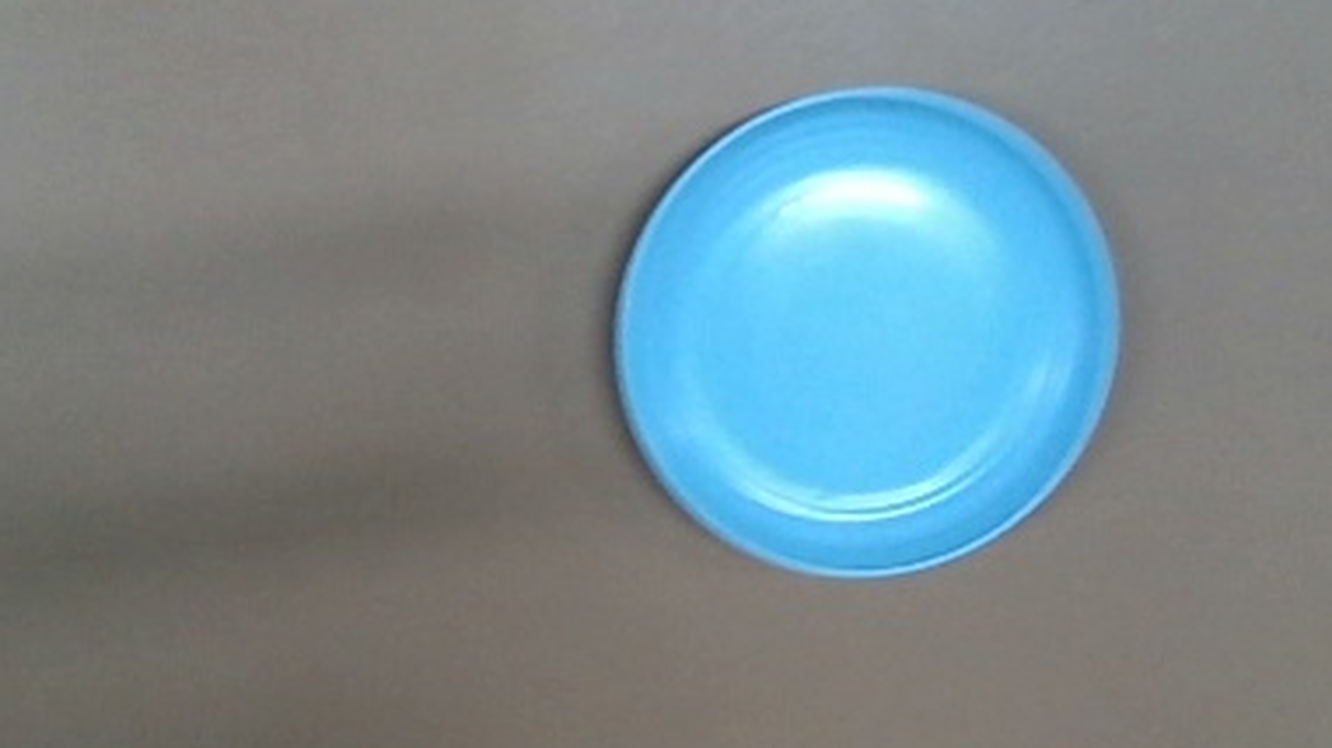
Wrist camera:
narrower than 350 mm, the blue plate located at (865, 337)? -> Yep.
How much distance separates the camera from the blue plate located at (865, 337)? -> Approximately 0.559 m.
